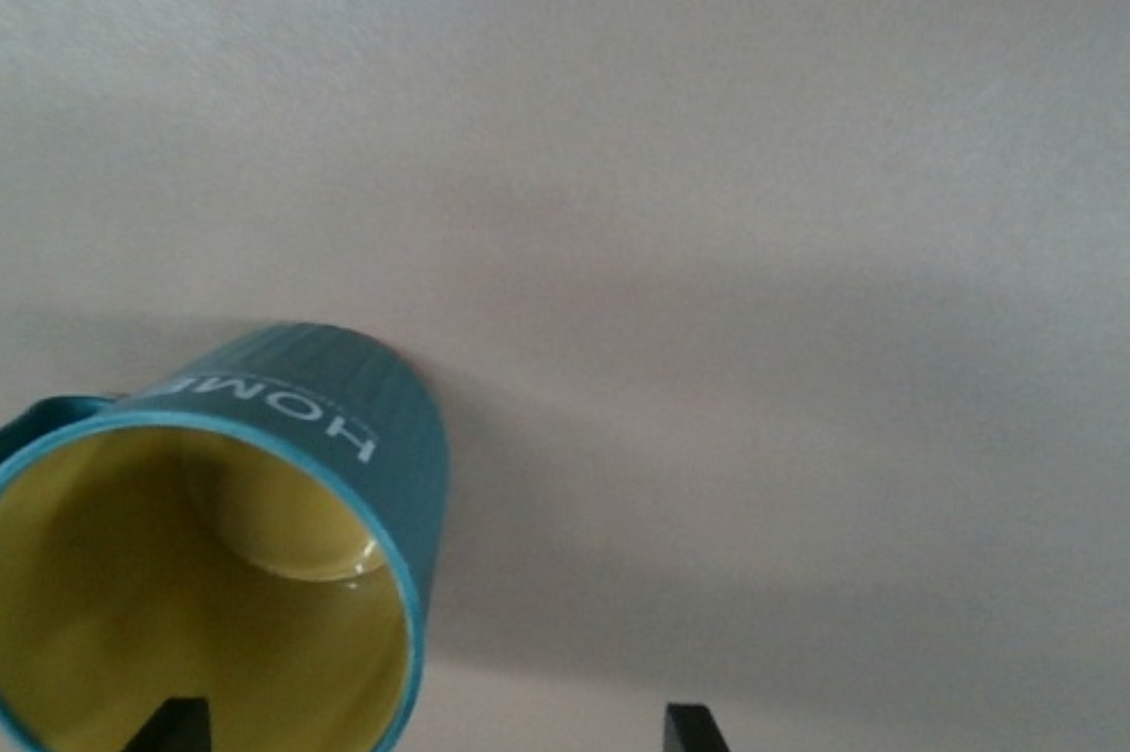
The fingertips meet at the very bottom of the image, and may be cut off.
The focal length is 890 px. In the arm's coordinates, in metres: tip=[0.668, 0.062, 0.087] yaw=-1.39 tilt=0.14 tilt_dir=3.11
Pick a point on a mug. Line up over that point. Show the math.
Mug: at (212, 576)
Going straight down, the gripper lands at: (470, 543)
Gap right in the image ≈ -0.067 m
Gap up in the image ≈ -0.002 m
Image right, in the arm's axes = (cos(yaw), sin(yaw)) = (cos(-1.39), sin(-1.39)) = (0.180, -0.984)
Image up, in the arm's axes = (-sin(yaw), cos(yaw)) = (0.984, 0.180)
Move = gap right × image right + gap up × image up = -0.067 × (0.180, -0.984) + (-0.002) × (0.984, 0.180) = (-0.014, 0.066) m
Target = tip + move = (0.668, 0.062) + (-0.014, 0.066) = (0.654, 0.128) m
Length of the move = √((-0.014)² + 0.066²) = 0.067 m
Lined up before moving (within 0.02 m)? 0.067 ≥ 0.02, so no
